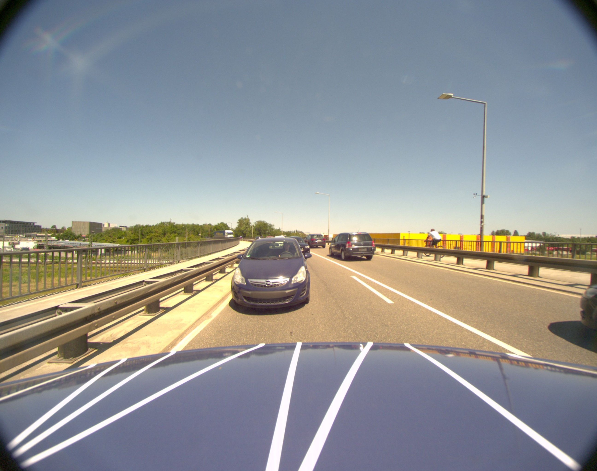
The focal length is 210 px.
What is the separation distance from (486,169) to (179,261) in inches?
642

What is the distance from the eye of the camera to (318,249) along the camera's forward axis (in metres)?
22.8

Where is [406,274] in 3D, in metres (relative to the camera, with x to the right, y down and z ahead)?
(4.22, 1.45, 8.24)

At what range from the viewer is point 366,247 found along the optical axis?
1074 centimetres

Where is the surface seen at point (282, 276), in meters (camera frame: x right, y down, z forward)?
(-0.34, 0.79, 4.23)

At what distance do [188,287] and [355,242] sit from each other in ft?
27.2

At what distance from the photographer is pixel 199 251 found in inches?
484

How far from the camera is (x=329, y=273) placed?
8925 millimetres

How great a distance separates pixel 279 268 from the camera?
15.1 feet

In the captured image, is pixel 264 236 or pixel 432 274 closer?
pixel 432 274

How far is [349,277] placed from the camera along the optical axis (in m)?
7.97

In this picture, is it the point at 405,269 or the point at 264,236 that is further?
the point at 264,236

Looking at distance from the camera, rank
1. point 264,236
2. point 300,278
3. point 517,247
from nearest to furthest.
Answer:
point 300,278
point 517,247
point 264,236

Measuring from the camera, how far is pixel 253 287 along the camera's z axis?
12.9 ft

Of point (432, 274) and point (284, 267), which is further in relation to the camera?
point (432, 274)

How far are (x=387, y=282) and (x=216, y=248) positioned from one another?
40.9ft

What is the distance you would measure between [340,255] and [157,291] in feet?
36.1

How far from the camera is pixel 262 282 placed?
13.2 feet

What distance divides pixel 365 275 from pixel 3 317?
910cm

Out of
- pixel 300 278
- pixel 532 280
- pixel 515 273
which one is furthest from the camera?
pixel 515 273

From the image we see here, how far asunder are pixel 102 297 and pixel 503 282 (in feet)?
36.9

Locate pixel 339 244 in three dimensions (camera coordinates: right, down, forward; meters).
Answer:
(2.42, 0.41, 12.71)

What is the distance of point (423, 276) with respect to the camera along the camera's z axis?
7921 mm
